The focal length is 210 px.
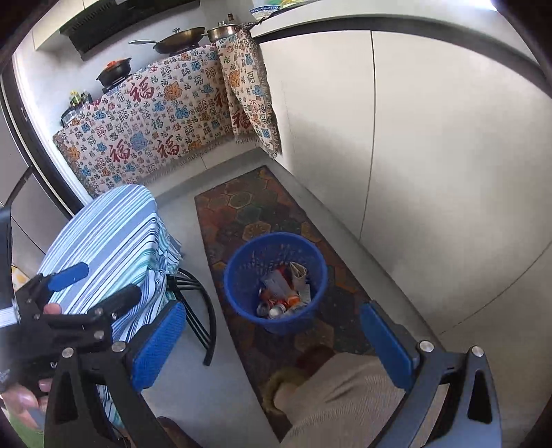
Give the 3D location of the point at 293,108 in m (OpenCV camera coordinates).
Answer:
(0.071, -0.437, 0.615)

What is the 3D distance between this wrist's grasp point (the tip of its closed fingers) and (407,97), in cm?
39.3

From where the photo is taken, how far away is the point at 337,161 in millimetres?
572

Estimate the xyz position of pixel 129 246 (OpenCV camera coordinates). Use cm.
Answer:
(-27.6, 1.7, 34.3)

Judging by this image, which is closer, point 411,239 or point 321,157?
point 411,239

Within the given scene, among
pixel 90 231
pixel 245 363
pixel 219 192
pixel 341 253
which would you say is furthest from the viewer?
pixel 219 192

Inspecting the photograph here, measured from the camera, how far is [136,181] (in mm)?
948

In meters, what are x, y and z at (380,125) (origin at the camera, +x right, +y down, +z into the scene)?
(0.226, -0.236, 0.357)

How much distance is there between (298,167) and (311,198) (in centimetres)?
18.2

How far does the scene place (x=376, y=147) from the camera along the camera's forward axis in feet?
1.321

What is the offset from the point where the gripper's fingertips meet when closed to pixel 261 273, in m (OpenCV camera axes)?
(-0.036, 0.073, 0.519)

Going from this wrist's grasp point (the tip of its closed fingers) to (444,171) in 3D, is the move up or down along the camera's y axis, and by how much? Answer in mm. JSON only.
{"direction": "up", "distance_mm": 154}

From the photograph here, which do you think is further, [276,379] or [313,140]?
[313,140]

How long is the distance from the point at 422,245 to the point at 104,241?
0.729 meters

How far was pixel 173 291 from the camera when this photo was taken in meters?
0.555

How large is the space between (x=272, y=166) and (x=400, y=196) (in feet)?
2.949

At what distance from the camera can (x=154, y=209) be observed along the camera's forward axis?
15.91 inches

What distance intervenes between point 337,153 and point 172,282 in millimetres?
594

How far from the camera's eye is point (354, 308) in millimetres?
631

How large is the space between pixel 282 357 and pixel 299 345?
2.61 inches

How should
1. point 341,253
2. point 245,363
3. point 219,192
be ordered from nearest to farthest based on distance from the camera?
1. point 245,363
2. point 341,253
3. point 219,192

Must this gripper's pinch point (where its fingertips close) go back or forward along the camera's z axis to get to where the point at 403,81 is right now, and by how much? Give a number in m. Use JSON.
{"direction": "forward", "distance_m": 0.112}

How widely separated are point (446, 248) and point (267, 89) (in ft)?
2.629

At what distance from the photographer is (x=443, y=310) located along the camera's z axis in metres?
0.379

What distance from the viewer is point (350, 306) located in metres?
0.636

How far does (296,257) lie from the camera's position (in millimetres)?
625

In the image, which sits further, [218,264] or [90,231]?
[218,264]
